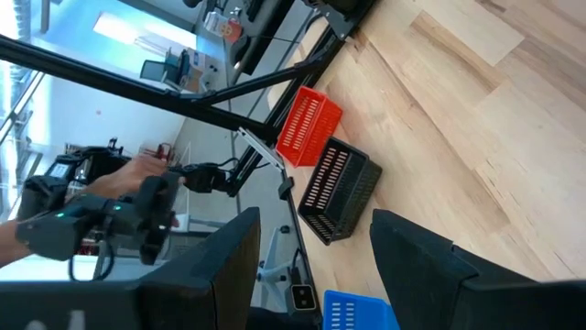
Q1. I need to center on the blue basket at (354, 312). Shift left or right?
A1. right

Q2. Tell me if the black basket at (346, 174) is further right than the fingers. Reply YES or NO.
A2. YES.

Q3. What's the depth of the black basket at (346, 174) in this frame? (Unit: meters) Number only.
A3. 0.537

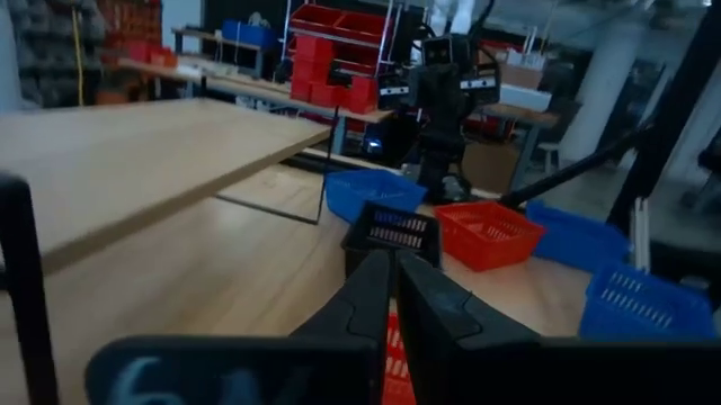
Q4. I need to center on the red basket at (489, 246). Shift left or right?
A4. right

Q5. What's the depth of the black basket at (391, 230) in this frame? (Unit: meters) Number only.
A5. 0.527

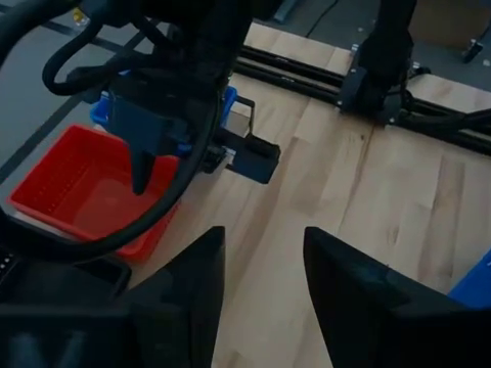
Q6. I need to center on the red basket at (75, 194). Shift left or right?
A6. left

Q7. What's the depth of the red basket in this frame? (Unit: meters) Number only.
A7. 0.395

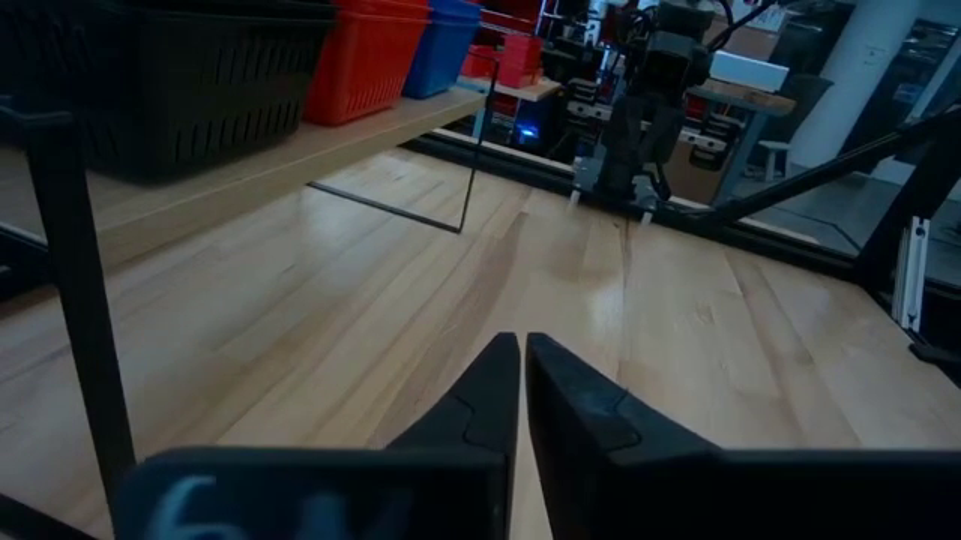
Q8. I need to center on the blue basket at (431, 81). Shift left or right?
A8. left

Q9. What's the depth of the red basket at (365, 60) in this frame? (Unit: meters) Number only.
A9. 0.258

